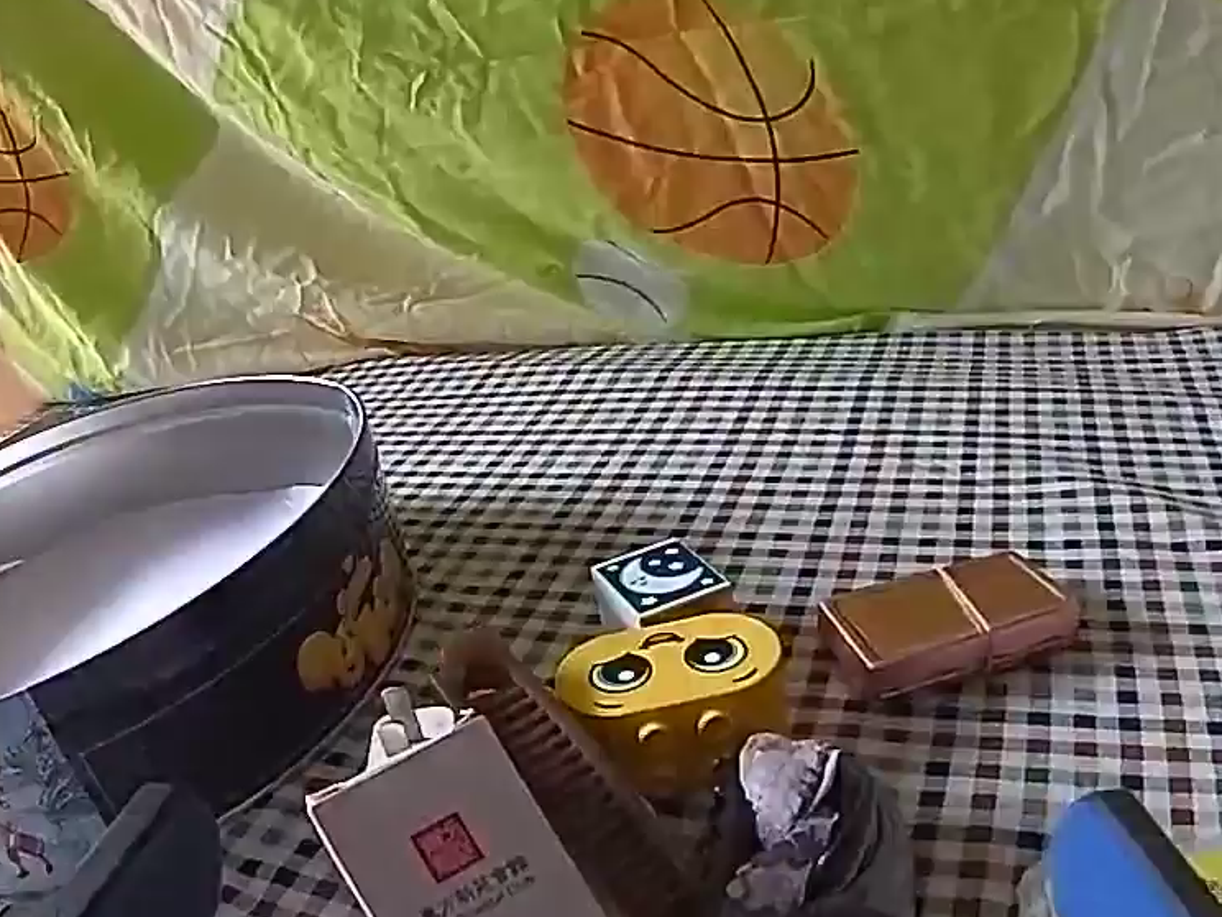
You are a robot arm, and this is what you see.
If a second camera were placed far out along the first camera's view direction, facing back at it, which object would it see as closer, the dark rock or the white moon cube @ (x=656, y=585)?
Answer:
the white moon cube
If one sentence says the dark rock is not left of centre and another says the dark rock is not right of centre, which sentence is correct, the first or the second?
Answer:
the first
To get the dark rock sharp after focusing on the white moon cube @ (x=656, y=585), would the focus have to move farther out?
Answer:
no
